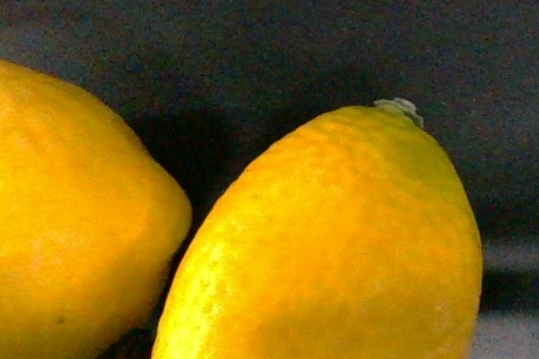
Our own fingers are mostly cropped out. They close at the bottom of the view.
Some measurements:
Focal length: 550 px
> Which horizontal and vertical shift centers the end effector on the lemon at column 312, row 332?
11 mm to the left and 21 mm up.
